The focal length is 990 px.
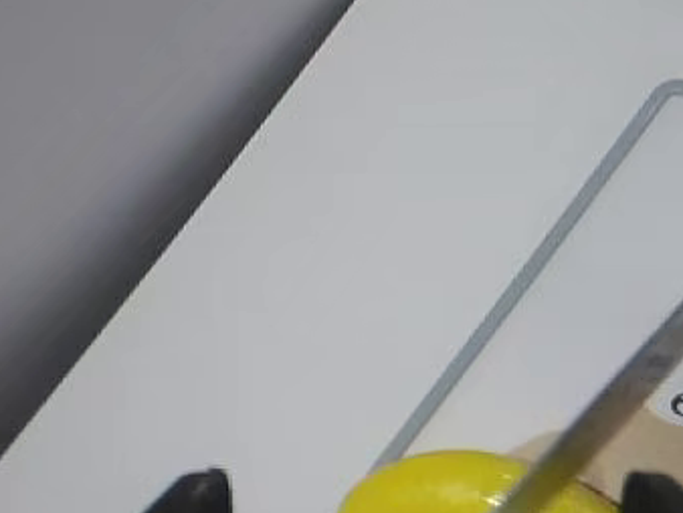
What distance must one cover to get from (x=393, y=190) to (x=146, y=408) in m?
0.152

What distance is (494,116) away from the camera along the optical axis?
45.2 centimetres

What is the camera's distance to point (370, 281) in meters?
0.445

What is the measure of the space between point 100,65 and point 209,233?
92 millimetres

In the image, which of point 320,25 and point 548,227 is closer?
point 548,227

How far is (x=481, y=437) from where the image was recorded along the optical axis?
0.396 meters

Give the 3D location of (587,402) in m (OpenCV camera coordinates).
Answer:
(0.096, 0.057, 0.382)

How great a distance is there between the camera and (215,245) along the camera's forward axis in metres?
0.483

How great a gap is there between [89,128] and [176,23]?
0.064 meters

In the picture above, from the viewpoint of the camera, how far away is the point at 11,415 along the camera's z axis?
0.518 metres

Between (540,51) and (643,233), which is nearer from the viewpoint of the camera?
(643,233)

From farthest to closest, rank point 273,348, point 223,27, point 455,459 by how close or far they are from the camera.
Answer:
point 223,27
point 273,348
point 455,459

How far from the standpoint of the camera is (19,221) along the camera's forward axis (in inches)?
18.22

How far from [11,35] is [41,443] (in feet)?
0.621

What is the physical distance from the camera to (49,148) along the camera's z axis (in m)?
0.456

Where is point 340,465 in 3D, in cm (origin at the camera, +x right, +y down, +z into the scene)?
(0.0, 8.9, 41.8)

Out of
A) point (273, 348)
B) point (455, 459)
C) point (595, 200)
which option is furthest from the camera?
point (273, 348)

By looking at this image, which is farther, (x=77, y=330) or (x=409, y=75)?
(x=77, y=330)

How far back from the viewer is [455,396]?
1.335 feet

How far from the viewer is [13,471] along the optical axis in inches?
18.87

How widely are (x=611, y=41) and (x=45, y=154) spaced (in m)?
0.259

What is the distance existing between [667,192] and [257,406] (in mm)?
200

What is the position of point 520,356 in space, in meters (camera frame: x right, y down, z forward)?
(0.073, 0.041, 0.402)
